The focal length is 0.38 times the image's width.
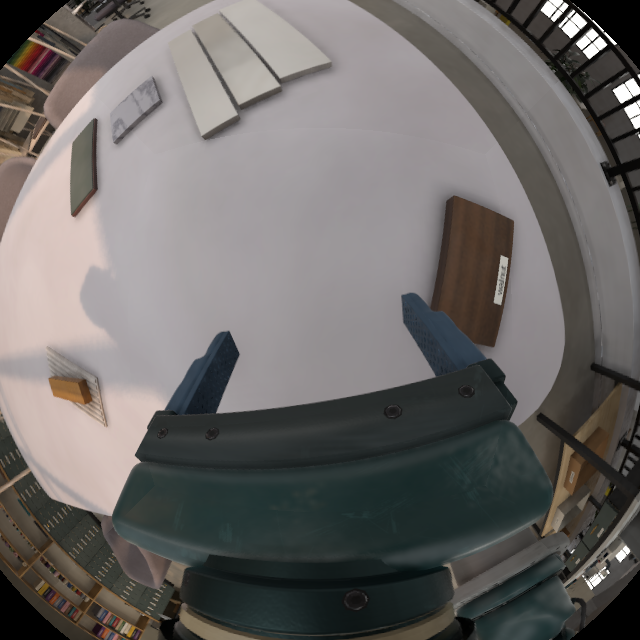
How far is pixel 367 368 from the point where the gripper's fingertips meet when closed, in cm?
11.2

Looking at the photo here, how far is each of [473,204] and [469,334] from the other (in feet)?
0.428

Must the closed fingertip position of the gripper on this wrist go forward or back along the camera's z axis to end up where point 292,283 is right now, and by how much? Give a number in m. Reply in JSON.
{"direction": "forward", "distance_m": 0.082}

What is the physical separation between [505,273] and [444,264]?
74 millimetres

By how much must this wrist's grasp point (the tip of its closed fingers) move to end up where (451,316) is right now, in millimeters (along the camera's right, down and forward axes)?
(127, -7, 56)

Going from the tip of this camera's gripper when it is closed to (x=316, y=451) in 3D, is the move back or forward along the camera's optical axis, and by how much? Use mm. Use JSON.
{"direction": "back", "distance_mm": 102}

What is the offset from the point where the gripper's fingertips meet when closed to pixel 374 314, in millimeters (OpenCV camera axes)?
(56, -9, 81)

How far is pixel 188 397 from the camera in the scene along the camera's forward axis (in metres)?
0.098

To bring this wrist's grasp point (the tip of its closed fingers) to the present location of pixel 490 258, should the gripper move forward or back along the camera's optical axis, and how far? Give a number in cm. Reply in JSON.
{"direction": "forward", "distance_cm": 4.5}

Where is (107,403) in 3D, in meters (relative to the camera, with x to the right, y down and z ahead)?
(-0.353, 0.139, 0.281)

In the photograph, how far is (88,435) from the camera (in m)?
0.304

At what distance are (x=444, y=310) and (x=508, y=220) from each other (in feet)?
0.420

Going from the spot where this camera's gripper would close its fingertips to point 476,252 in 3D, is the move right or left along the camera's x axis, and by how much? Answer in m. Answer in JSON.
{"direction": "right", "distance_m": 0.155}

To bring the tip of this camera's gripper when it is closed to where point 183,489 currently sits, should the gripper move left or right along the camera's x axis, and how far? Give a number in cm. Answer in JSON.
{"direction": "left", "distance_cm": 3.1}

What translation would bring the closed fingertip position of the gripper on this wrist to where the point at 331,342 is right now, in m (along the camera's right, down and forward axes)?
(0.014, 0.018, 0.088)

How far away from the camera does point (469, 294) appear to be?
0.205m

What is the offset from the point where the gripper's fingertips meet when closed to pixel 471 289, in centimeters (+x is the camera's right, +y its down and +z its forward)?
(14.9, -3.3, 5.1)

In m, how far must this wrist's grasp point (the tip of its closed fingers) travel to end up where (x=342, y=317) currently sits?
0.087

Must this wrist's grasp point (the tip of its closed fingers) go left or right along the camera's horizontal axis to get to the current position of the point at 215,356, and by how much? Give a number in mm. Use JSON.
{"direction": "left", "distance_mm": 56}

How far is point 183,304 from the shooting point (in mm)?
245
